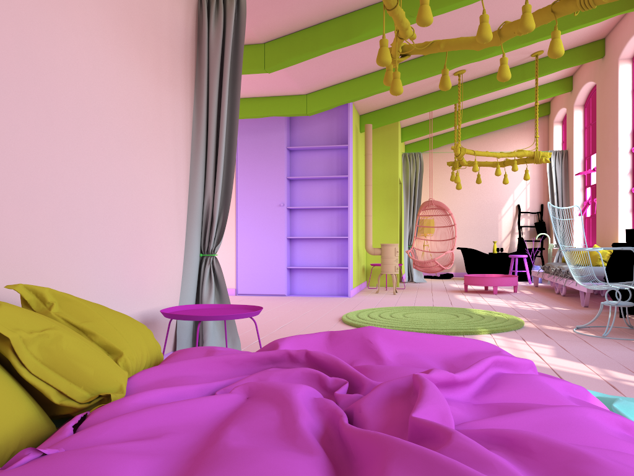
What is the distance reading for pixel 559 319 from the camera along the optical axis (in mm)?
6028

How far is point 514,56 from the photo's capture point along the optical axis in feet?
28.1

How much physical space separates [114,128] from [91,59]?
0.38 meters

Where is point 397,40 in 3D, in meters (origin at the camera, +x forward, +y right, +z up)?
(4.17, 0.61, 1.55)

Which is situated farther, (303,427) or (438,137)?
(438,137)

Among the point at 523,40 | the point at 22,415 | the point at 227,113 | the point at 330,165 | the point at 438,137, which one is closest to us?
the point at 22,415

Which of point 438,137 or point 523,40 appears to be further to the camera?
point 438,137

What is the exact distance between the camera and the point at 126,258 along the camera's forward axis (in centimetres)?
316

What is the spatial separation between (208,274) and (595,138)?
872cm

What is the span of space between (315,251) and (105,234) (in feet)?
19.5

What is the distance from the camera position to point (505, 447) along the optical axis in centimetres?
121

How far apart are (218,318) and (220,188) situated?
1.31 m

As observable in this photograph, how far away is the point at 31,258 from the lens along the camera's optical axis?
7.87 ft

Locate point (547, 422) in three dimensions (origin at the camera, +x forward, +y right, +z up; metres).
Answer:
(1.36, 0.57, -0.44)

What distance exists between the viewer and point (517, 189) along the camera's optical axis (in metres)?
13.1

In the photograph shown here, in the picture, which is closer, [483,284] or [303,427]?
[303,427]

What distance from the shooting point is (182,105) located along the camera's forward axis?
388 cm

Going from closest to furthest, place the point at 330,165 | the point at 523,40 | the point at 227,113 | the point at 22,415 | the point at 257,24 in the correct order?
1. the point at 22,415
2. the point at 227,113
3. the point at 257,24
4. the point at 523,40
5. the point at 330,165

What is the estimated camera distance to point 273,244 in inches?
340

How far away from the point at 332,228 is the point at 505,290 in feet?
11.0

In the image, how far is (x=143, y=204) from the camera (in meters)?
3.34

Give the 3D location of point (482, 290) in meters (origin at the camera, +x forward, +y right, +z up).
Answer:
(9.58, 2.88, -0.81)

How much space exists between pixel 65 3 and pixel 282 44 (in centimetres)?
333
